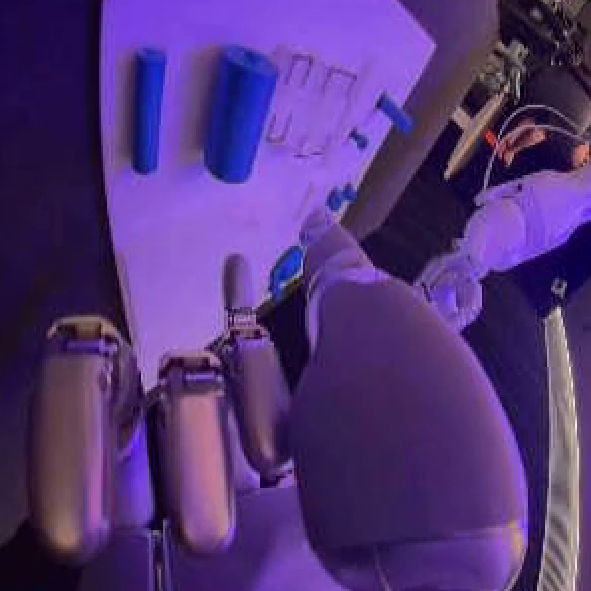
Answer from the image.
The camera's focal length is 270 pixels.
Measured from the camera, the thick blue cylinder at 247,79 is 4 in away.
